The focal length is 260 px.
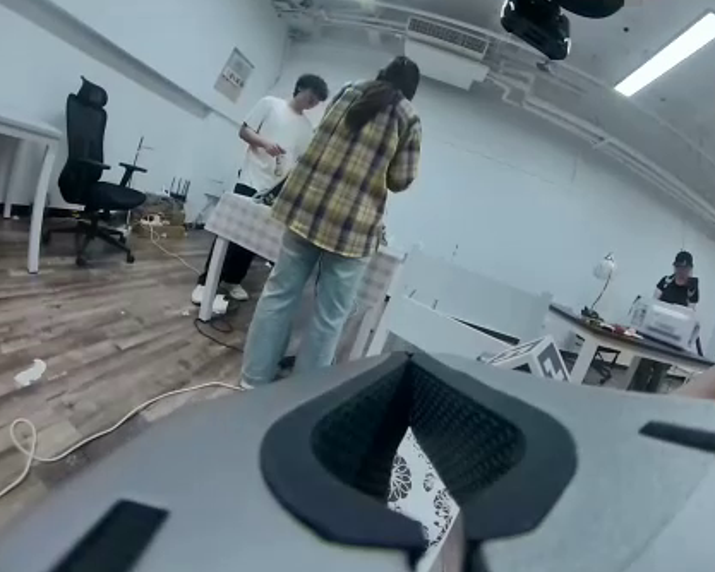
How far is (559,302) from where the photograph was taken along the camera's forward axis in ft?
8.973

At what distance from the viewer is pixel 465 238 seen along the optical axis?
2842 mm

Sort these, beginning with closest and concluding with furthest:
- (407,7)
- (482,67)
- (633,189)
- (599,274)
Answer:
(599,274) < (407,7) < (482,67) < (633,189)

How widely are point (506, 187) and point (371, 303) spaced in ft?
8.266

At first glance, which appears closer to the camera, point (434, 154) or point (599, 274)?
point (599, 274)

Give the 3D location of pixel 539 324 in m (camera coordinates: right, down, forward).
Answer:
(0.376, 0.099, 0.472)

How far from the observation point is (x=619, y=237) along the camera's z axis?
2.341 m

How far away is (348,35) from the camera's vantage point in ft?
7.940

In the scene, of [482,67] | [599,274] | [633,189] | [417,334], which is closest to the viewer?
[417,334]

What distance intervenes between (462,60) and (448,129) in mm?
851

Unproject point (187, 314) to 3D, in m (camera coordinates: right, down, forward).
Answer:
(-0.991, 0.197, 1.458)

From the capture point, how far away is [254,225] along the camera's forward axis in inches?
48.90

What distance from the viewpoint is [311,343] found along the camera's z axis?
1111 mm

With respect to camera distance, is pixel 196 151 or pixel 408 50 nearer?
pixel 408 50

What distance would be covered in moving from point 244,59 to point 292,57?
0.822 m

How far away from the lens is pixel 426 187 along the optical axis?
281.1cm

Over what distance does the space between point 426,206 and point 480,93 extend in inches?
65.49

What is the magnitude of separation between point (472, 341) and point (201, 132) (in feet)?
11.062

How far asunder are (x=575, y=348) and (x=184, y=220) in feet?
16.213

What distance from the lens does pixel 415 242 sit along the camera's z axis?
2.988 meters

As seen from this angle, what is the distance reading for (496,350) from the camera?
532 millimetres

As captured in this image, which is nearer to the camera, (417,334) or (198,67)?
(417,334)

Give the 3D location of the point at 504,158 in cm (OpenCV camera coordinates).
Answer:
(175.7, -149.8, 250.6)
